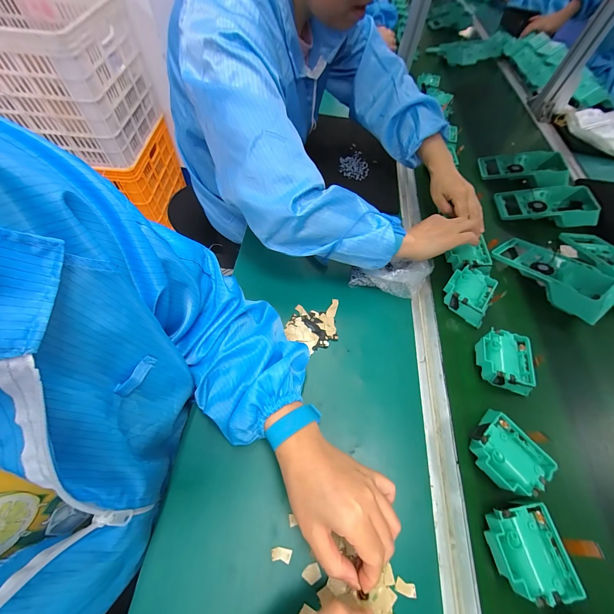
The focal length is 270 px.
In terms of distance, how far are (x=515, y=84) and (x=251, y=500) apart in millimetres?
1588

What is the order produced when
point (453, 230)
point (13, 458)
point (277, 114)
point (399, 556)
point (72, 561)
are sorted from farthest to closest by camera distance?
point (453, 230) → point (277, 114) → point (399, 556) → point (72, 561) → point (13, 458)

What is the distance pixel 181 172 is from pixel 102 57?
2.129 ft

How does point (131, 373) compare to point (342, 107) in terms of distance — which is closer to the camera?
point (131, 373)

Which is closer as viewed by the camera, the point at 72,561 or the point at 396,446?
the point at 72,561

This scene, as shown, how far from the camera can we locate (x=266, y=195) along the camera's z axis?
0.35 meters

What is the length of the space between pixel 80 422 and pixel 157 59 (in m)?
1.47

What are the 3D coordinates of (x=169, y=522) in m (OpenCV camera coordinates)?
(-0.148, 0.232, 0.295)

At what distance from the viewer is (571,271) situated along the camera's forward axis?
493 millimetres

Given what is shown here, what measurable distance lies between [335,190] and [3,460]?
14.97 inches

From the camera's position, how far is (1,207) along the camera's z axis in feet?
0.51

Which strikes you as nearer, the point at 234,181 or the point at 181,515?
the point at 181,515

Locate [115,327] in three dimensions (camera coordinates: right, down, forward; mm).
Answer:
(-150, 16, 216)

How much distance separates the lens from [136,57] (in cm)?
104.4

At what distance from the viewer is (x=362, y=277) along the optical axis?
456mm

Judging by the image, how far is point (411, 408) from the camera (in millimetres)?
365

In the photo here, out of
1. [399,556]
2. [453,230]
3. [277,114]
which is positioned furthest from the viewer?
[453,230]

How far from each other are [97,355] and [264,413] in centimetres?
15.8

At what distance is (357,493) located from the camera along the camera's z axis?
247 millimetres

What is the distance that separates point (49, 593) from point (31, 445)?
12.0 centimetres

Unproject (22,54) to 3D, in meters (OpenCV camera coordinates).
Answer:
(-0.793, -0.704, 0.764)

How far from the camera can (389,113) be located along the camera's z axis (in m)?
0.53

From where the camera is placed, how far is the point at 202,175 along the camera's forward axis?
55.9 cm
